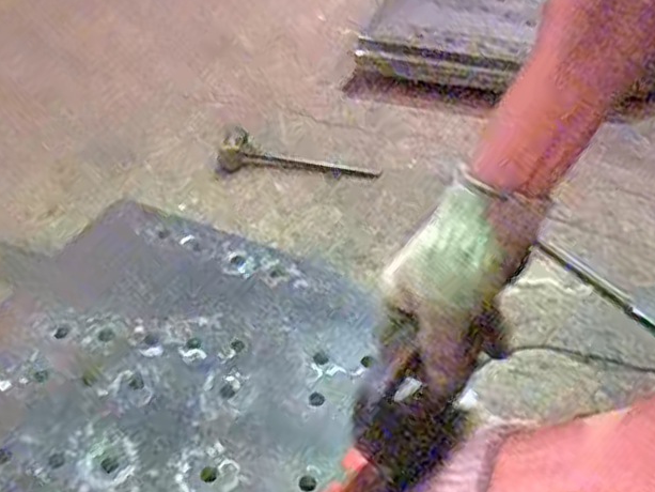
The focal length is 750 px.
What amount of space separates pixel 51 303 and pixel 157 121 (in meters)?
0.61

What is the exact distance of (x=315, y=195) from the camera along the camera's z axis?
157.6 centimetres

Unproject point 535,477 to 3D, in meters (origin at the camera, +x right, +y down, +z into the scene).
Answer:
(0.128, 0.142, 0.471)

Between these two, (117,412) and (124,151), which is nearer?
(117,412)

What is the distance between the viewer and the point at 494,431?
1.679ft

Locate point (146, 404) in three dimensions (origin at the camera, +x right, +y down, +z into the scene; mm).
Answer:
(-264, 231, 1096)

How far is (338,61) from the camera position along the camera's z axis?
2042 millimetres

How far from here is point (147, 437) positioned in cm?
105.9

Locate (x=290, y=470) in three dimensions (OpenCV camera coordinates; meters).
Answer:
(-0.051, 0.302, 1.024)

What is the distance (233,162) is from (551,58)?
123.5cm

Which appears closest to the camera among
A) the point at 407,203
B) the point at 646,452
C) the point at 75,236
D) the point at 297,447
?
the point at 646,452

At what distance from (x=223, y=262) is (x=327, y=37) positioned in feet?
3.10

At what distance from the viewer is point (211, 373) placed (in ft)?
3.75

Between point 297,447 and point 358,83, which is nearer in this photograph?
point 297,447

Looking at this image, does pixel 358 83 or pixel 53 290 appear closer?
pixel 53 290

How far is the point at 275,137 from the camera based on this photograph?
67.91 inches

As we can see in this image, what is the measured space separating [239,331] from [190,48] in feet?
2.88

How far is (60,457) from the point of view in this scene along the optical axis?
3.376 feet

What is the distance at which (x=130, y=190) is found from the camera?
152.2 cm

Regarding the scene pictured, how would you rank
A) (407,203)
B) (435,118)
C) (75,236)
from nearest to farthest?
(75,236)
(407,203)
(435,118)

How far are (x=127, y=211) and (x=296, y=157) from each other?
0.42 meters

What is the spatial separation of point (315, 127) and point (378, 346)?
29.63 inches

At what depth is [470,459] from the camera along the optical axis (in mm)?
510
